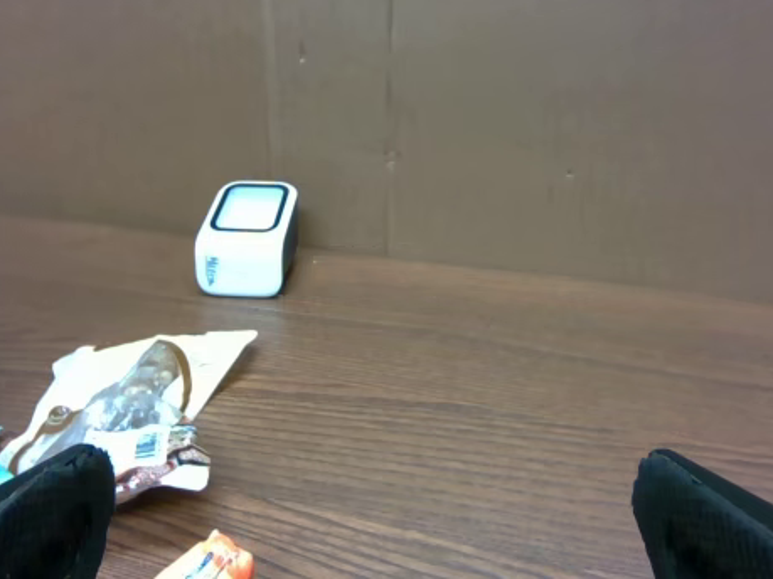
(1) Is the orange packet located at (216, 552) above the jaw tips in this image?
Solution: No.
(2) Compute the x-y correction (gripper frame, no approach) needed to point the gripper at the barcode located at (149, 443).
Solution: 0.132 meters left, then 0.148 meters down.
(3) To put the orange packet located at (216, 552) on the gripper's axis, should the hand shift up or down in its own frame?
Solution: Down.
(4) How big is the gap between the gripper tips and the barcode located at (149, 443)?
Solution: 0.262 meters.
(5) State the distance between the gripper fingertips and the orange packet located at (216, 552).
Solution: 0.179 meters.
